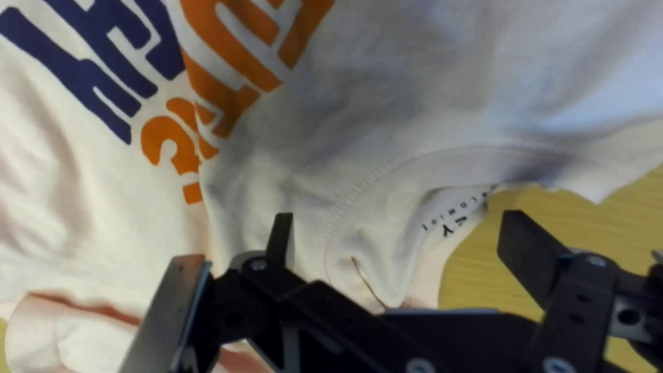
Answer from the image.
Depth comparison between point [585, 188] and point [146, 329]: which is farther?

Point [585, 188]

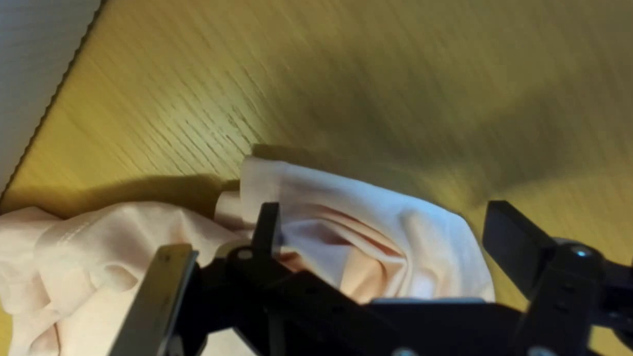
Depth comparison between point [214, 272] and point [262, 61]: which is farther?

Point [262, 61]

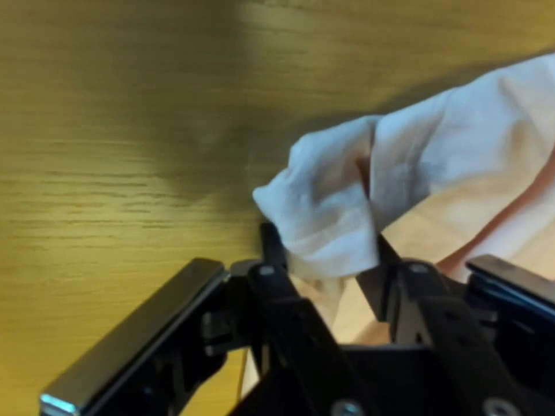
Depth comparison between point [13, 52] and point [417, 70]: which is farther?

Point [417, 70]

